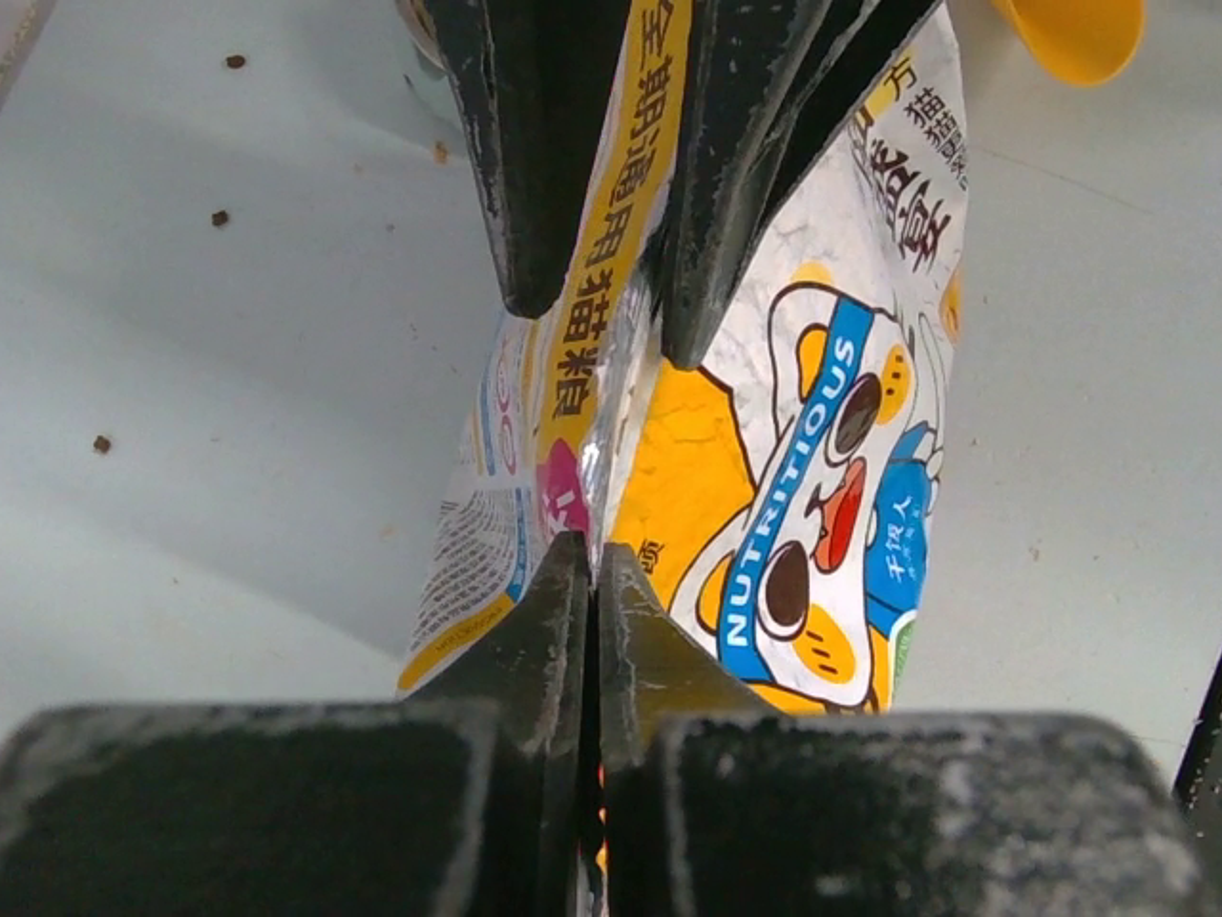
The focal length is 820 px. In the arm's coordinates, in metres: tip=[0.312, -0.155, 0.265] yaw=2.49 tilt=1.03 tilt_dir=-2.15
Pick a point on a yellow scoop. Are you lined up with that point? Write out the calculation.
Yellow scoop: at (1075, 58)
Spot straight below the gripper: (662, 570)
Error right in the picture: about 0.192 m
Error up in the picture: about 0.230 m
Picture right, in the arm's axes = (cos(yaw), sin(yaw)) = (cos(2.49), sin(2.49)) = (-0.795, 0.606)
Picture up, in the arm's axes = (-sin(yaw), cos(yaw)) = (-0.606, -0.795)
Move = error right * picture right + error up * picture up = 0.192 * (-0.795, 0.606) + 0.230 * (-0.606, -0.795) = (-0.292, -0.066) m
Target = tip + move = (0.312, -0.155) + (-0.292, -0.066) = (0.020, -0.221) m
Length of the move = sqrt((-0.292)^2 + (-0.066)^2) = 0.299 m
Lined up (within 0.02 m)? 0.299 >= 0.02, so no
